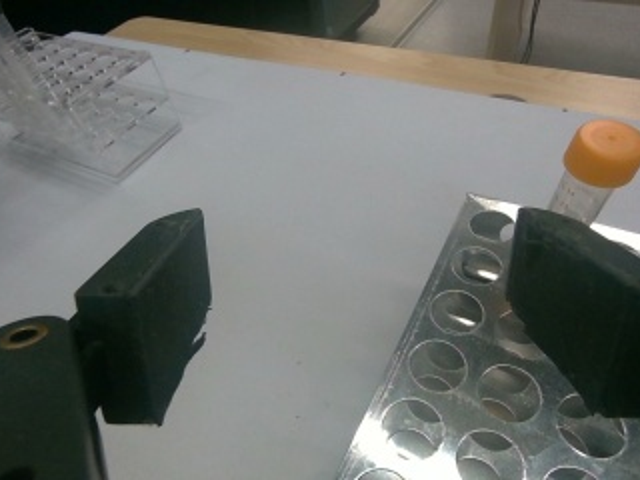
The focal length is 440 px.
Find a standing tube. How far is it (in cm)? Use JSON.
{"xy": [595, 175], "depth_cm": 13.3}
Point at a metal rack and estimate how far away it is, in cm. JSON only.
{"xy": [493, 381], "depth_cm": 14.1}
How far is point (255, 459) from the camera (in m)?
0.203
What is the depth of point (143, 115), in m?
0.355
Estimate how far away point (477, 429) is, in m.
0.132
